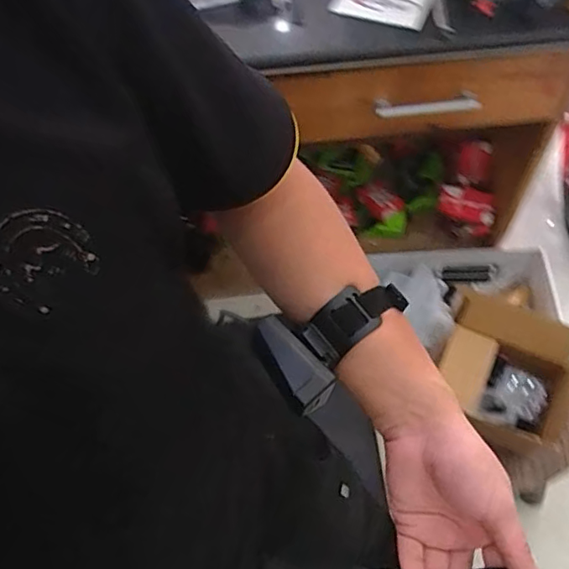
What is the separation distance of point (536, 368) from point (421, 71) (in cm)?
59.4

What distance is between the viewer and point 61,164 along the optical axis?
0.19m

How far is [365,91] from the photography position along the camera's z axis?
3.057 feet

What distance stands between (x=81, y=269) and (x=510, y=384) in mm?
944

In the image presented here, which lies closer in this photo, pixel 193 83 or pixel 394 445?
pixel 193 83

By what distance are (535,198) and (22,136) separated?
175.7 cm

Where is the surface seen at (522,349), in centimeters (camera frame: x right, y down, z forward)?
(46.2, 12.6, 96.9)

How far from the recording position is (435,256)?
151.1cm

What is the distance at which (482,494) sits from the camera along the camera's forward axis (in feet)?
1.06

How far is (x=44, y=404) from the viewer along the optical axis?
207mm

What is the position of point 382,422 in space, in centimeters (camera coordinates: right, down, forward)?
(7.1, 9.7, 36.7)

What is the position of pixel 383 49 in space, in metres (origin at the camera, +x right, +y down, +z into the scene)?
(0.163, -0.382, 0.835)

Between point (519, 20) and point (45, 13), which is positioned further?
point (519, 20)

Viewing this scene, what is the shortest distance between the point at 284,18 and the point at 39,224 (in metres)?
0.80

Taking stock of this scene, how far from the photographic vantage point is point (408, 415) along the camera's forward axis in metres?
0.36

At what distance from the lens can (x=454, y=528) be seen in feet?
1.19

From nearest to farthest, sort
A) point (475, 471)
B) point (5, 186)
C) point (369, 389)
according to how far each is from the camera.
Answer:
point (5, 186) → point (475, 471) → point (369, 389)

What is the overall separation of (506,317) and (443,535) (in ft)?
2.31

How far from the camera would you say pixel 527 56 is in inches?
33.61

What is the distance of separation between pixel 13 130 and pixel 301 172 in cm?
23.7

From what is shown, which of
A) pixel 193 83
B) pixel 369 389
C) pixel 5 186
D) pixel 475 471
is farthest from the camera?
pixel 369 389

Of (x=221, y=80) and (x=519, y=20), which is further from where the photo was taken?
(x=519, y=20)

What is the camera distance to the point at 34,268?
19.0 cm
